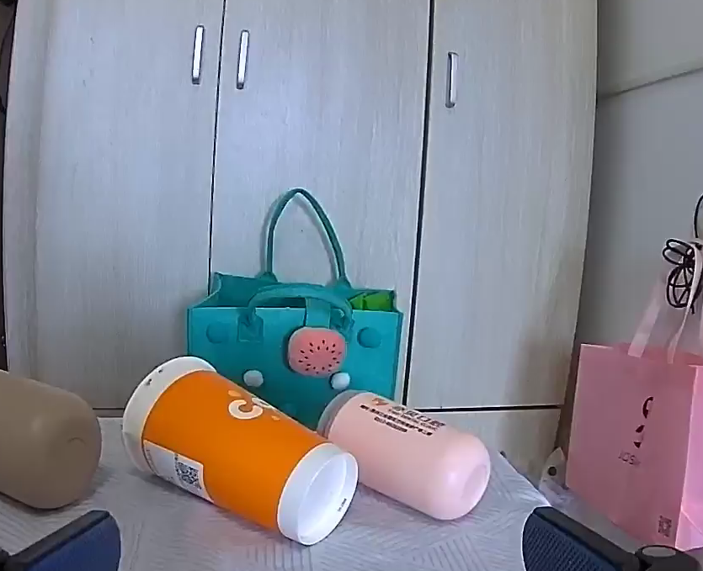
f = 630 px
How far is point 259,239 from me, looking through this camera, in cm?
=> 101.5 centimetres
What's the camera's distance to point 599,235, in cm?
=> 116.0 centimetres
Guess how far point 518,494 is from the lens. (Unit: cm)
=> 42.1 centimetres
